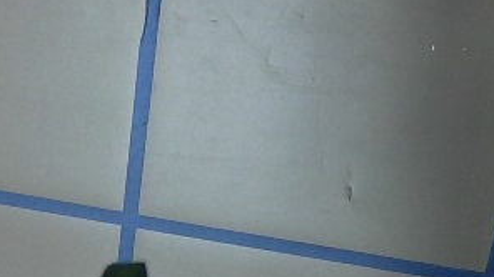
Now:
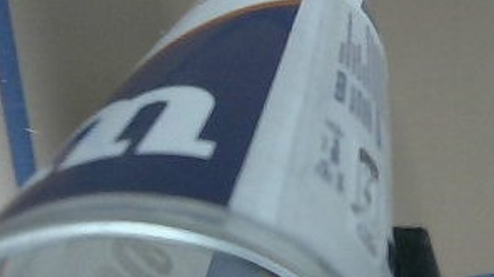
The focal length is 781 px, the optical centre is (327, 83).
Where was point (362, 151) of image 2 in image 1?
out of view
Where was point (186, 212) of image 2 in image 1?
out of view
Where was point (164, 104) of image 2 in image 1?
out of view
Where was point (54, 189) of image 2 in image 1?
moved
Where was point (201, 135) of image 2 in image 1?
out of view
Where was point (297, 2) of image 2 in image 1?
out of view
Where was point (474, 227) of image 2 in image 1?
out of view
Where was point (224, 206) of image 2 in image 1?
out of view
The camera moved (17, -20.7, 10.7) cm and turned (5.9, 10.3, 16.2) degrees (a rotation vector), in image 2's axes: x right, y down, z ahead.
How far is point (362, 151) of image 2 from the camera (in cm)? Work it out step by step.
Match in image 1: out of view, so can't triangulate
Estimated depth ~ 16.3 cm
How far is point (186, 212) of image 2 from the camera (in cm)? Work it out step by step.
Match in image 1: out of view, so can't triangulate
Estimated depth ~ 12.3 cm
